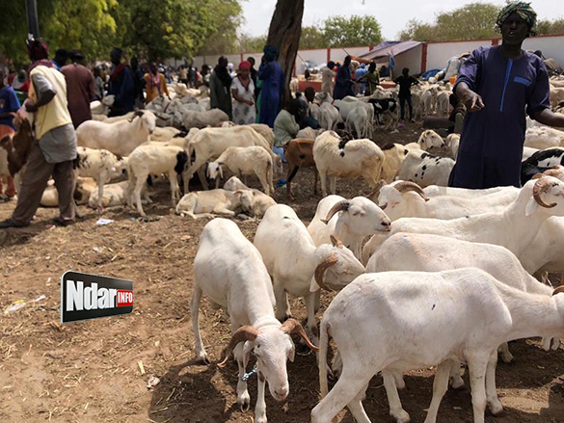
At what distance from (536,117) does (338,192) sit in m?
5.28

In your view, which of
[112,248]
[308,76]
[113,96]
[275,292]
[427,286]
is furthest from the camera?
[308,76]

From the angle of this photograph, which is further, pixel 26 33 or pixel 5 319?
pixel 26 33

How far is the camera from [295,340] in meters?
4.62

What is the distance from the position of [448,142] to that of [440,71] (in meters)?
21.3

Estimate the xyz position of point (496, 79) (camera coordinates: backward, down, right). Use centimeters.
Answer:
(-455, -110, 178)

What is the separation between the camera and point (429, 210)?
484cm

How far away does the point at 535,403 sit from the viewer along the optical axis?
367 centimetres

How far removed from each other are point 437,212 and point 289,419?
7.33ft

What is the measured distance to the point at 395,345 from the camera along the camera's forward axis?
9.75 feet

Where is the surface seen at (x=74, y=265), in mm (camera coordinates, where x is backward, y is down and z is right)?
(-6254, 623, -2390)

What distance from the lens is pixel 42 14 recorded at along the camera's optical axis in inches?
621

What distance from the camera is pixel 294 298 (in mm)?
5428

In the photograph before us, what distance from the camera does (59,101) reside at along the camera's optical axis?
23.2ft

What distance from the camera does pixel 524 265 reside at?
14.5ft

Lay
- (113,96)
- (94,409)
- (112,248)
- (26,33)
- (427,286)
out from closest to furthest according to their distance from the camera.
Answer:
(427,286) < (94,409) < (112,248) < (113,96) < (26,33)

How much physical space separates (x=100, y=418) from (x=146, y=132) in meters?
6.77

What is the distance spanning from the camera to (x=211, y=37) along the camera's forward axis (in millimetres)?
53152

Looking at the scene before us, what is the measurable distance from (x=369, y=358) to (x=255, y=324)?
86 cm

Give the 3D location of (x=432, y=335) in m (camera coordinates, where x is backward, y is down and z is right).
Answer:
(-3.00, 0.68, 0.82)

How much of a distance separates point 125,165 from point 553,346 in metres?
6.34

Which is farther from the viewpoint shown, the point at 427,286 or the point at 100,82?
the point at 100,82

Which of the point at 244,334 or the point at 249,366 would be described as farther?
the point at 249,366
